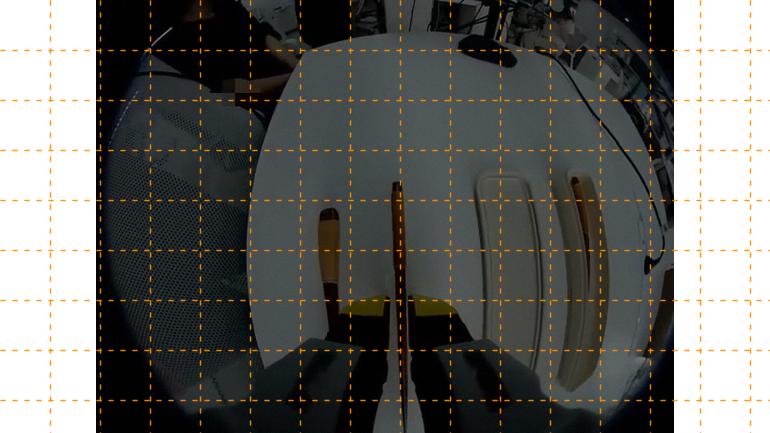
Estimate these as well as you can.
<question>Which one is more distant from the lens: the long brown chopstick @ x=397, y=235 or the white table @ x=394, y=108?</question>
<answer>The white table</answer>
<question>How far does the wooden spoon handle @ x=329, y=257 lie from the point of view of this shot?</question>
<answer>129 mm</answer>
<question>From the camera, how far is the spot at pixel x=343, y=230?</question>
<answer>140 mm</answer>
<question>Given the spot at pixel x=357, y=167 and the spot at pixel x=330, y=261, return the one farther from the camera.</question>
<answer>The spot at pixel x=357, y=167</answer>
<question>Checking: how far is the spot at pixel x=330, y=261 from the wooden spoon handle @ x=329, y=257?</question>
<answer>3 mm</answer>
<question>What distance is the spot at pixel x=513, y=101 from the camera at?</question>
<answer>177 mm</answer>
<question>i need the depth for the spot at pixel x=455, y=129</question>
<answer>164 mm</answer>
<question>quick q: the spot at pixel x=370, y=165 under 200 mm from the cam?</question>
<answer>Yes</answer>
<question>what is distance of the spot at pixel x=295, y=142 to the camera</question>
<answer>171 mm</answer>
